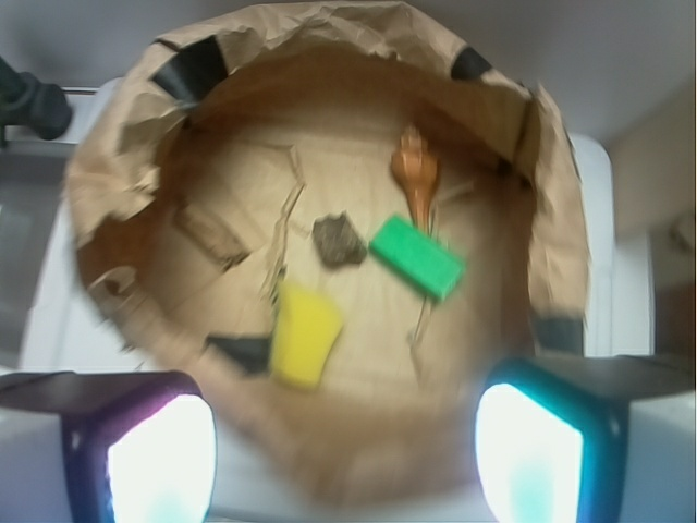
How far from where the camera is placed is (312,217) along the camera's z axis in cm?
26.3

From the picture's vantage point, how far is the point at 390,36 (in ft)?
0.635

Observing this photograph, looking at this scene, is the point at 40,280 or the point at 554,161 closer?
the point at 554,161

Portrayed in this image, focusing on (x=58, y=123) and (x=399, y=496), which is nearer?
(x=399, y=496)

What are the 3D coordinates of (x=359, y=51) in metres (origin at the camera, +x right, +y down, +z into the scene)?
(0.017, -0.126, 0.205)

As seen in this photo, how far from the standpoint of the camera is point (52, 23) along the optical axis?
0.778 feet

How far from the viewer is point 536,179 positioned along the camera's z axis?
16.6 cm

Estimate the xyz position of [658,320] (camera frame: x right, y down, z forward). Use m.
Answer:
(0.247, 0.041, 0.249)

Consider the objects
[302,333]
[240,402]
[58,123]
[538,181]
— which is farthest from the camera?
[58,123]

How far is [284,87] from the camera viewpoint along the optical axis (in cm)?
24.5

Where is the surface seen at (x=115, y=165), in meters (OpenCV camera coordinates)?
(-0.101, -0.048, 0.163)

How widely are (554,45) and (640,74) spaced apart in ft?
0.207

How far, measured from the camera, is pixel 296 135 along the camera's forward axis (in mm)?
271

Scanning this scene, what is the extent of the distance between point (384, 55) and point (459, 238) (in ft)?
0.430

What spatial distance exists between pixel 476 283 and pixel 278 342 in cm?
14.3

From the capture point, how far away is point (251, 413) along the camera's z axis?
0.407 feet

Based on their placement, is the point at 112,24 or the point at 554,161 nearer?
the point at 554,161

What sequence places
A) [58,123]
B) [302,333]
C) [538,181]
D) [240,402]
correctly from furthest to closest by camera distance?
[58,123] > [302,333] > [538,181] > [240,402]

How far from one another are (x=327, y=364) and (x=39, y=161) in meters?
0.302

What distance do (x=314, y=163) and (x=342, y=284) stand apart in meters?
0.094

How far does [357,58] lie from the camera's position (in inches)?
8.34

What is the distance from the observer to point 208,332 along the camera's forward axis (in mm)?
242

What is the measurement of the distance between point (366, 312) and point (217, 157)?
159 millimetres
